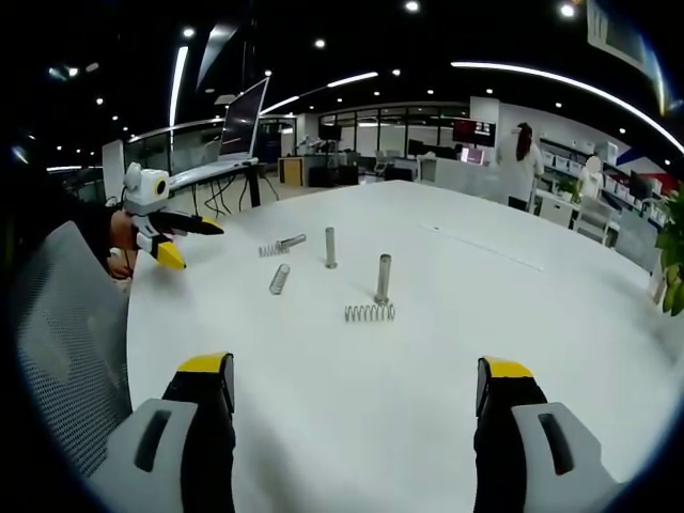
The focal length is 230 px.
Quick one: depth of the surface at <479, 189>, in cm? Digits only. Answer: 108.1
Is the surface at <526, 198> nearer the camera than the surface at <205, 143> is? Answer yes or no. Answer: Yes
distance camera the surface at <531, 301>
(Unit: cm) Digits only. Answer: 24.2
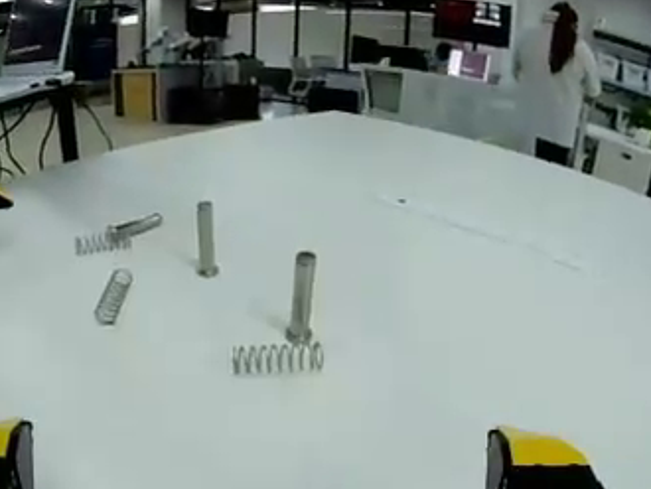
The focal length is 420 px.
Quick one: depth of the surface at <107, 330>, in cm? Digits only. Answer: 24.2
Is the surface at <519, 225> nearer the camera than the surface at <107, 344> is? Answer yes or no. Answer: No
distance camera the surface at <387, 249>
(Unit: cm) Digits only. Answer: 39.2
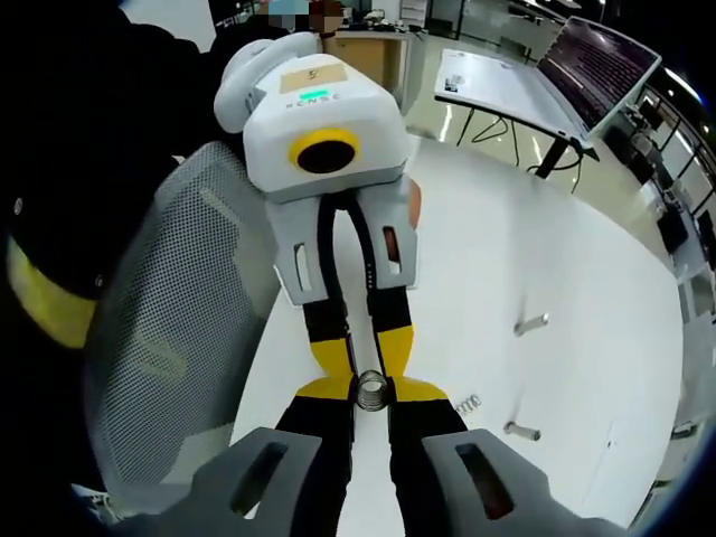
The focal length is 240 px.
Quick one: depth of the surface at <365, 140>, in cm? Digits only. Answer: 7.6
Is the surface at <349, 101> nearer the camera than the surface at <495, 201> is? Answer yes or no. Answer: Yes
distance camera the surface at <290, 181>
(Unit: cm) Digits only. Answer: 9.6
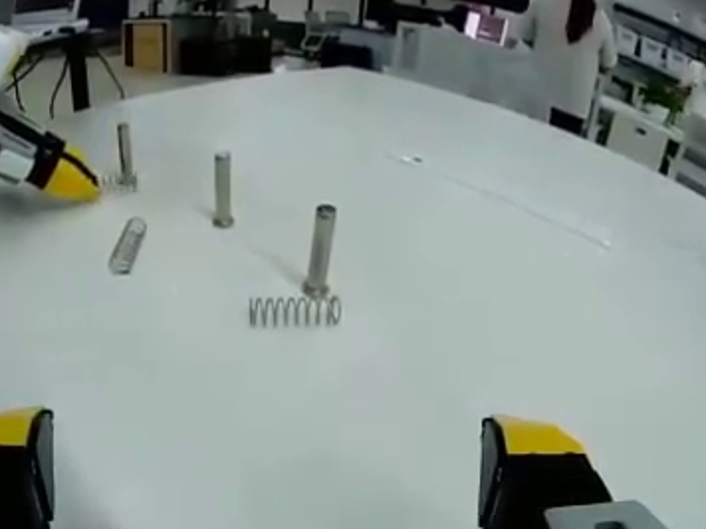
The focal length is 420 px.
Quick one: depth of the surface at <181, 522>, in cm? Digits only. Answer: 13.1
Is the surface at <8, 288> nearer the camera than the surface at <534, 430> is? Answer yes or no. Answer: No
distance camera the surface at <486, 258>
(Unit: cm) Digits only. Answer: 33.6
